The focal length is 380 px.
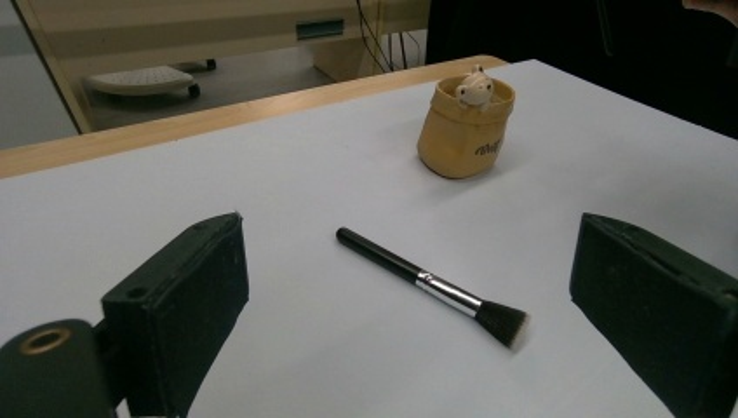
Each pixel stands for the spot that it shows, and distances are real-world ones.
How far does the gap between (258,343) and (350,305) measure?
0.206ft

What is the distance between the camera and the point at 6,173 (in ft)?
1.197

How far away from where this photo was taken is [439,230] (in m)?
0.315

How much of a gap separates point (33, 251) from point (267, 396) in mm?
210

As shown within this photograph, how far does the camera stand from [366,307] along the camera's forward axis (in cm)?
25.3

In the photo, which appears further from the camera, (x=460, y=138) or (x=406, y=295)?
(x=460, y=138)

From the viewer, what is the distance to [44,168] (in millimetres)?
376

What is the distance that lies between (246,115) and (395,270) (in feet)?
1.033

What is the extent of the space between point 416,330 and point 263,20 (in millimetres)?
1451

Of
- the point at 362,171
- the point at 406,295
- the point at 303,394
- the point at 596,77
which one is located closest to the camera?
the point at 303,394

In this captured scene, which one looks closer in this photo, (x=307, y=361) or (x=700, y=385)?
(x=700, y=385)

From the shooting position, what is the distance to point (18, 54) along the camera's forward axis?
41.03 inches

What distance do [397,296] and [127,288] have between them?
0.214 m

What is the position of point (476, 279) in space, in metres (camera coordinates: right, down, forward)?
(0.078, 0.052, 0.278)

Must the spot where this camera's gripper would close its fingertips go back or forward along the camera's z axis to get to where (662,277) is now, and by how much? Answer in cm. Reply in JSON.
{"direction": "back", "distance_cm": 4.7}

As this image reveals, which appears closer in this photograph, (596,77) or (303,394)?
(303,394)

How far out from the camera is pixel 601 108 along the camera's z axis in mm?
526

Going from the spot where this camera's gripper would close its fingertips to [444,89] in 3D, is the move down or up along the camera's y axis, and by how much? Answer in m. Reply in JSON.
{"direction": "up", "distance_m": 0.123}

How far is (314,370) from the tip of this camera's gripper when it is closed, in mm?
142

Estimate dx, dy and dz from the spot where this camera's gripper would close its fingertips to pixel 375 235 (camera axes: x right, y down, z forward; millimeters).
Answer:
(-5, 14, 192)

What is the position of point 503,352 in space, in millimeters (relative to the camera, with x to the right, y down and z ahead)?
(84, 89, 235)

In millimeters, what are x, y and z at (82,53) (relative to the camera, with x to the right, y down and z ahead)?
(-883, -480, 1152)

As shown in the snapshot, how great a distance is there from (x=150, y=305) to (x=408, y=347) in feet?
0.647

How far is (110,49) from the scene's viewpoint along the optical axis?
1.187 meters

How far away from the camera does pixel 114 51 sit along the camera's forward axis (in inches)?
47.03

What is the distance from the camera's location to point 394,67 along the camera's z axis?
1.895 metres

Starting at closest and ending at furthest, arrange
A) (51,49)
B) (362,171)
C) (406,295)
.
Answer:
(406,295) < (362,171) < (51,49)
